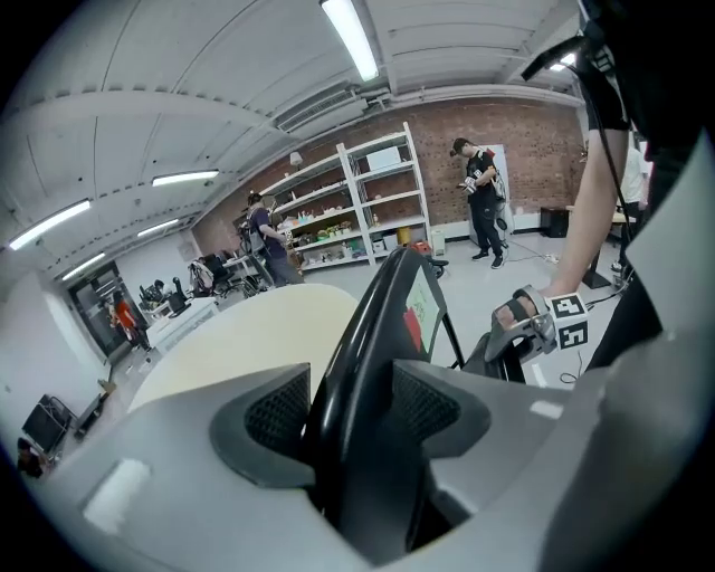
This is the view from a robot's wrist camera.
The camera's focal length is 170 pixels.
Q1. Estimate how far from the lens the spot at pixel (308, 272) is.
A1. 3638 mm

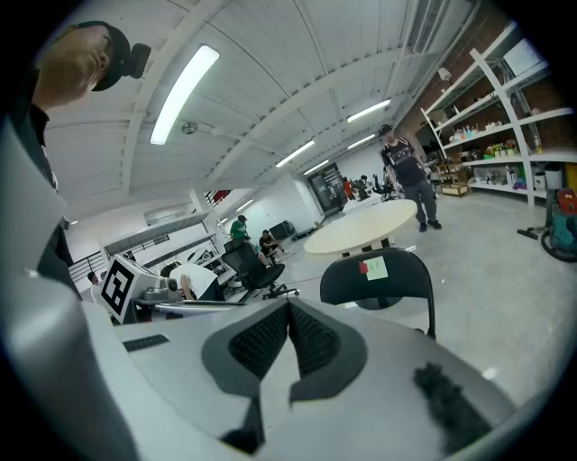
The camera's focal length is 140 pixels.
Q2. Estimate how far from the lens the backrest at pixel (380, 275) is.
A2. 431 mm

